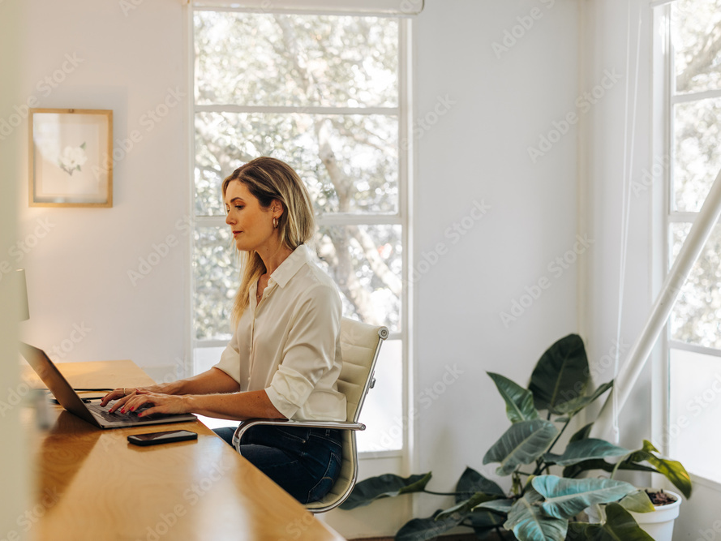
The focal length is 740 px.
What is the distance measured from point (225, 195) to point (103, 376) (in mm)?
765

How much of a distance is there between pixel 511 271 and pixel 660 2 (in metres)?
1.36

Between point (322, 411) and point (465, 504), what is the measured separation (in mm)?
1473

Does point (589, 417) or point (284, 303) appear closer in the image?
point (284, 303)

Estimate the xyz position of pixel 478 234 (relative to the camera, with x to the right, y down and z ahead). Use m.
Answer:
(0.57, -0.18, 3.62)

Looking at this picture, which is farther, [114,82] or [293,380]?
[114,82]

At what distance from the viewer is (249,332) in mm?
2270

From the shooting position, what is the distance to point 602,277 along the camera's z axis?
361 centimetres

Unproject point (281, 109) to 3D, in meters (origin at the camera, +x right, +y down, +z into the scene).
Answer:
(-0.36, -0.74, 3.44)

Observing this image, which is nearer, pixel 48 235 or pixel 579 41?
pixel 48 235

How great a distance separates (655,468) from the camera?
123 inches

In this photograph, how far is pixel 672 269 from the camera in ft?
9.48

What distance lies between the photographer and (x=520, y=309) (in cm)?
369

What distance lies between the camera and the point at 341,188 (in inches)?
140

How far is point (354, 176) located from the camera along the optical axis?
356cm

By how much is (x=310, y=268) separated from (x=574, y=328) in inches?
82.0

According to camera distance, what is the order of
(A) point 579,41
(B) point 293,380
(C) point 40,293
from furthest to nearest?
(A) point 579,41 → (C) point 40,293 → (B) point 293,380

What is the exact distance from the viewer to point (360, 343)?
7.08 ft

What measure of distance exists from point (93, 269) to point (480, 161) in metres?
1.86

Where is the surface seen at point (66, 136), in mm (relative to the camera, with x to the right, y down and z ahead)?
(-1238, -564, 3127)

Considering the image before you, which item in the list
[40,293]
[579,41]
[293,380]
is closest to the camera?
[293,380]

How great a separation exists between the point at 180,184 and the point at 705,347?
7.57 ft

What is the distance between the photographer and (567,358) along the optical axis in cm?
344
